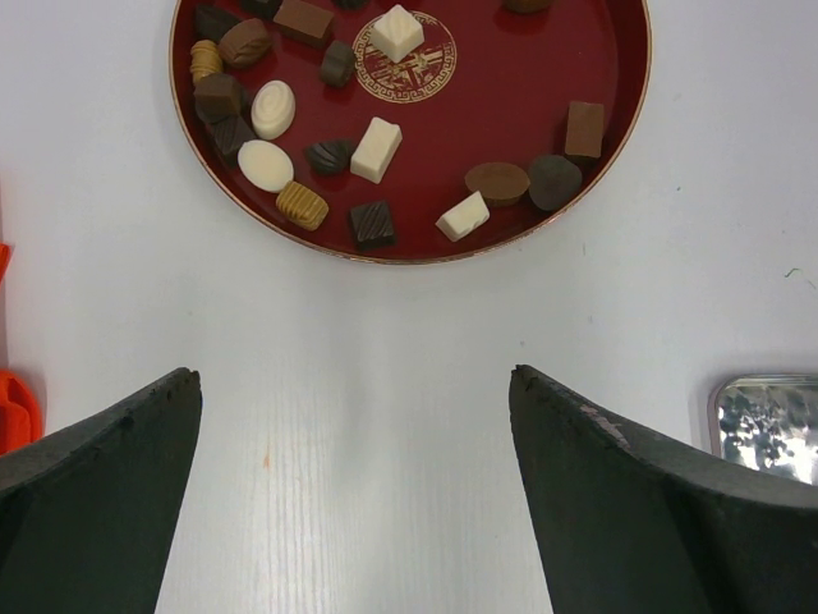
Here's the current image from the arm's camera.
Say the chocolate located at (x=552, y=172) is blown leftward. Does it drift toward the edge or the middle of the image? Answer: The middle
Would moving the gripper left in the camera's view bring it closer to the chocolate located at (x=552, y=172)? Answer: No
